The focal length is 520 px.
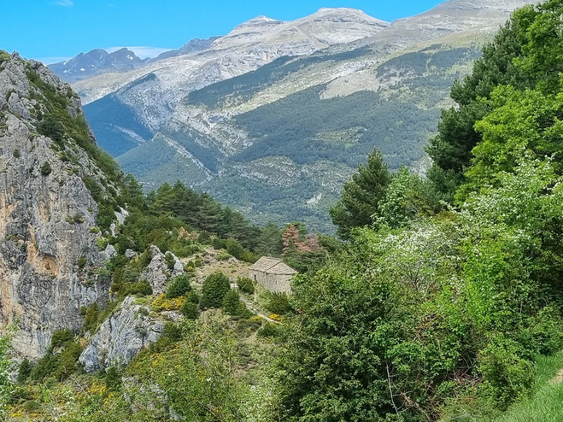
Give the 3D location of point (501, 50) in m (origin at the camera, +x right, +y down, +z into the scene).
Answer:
(11.15, -8.06, 27.45)

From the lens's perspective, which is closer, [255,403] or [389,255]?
[255,403]

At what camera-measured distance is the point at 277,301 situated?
1183 inches

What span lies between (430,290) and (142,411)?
24.1 ft

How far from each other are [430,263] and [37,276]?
47.3 meters

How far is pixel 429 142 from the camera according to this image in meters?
29.5

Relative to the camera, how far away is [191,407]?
9.62 metres

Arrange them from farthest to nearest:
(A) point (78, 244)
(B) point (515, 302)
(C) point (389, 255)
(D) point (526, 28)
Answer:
(A) point (78, 244) > (D) point (526, 28) > (C) point (389, 255) > (B) point (515, 302)

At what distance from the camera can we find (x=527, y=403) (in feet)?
23.6

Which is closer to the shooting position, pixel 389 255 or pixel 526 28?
pixel 389 255

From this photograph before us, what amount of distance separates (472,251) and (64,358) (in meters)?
37.1

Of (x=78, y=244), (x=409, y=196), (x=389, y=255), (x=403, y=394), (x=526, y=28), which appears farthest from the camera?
(x=78, y=244)

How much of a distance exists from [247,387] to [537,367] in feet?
20.0

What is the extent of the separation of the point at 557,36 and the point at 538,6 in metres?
1.48

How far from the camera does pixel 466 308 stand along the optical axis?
10.4 m

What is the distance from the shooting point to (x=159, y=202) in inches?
2503

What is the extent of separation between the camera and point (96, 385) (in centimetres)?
1960

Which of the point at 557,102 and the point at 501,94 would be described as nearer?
the point at 557,102

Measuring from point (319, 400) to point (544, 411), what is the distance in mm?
3856

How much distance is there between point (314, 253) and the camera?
39.0 m

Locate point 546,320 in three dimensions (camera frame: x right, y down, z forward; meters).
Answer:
(5.38, 2.25, 10.51)

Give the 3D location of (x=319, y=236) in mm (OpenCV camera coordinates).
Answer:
(2940, 2011, 39913)

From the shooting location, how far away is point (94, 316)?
147 feet
